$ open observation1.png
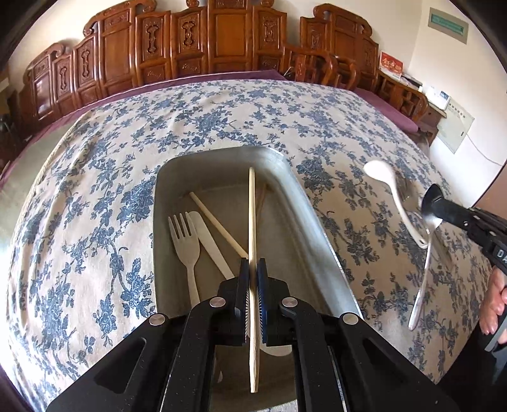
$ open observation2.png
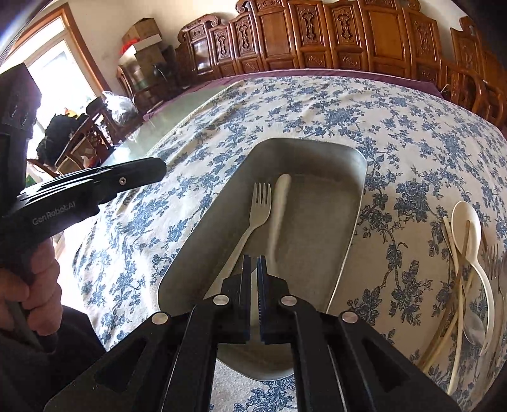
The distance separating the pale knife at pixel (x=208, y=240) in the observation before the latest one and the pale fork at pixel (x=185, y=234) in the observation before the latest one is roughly 2cm.
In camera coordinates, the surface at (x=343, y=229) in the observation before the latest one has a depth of 20cm.
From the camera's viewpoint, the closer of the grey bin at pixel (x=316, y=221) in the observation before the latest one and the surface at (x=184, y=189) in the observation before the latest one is the grey bin at pixel (x=316, y=221) in the observation before the latest one.
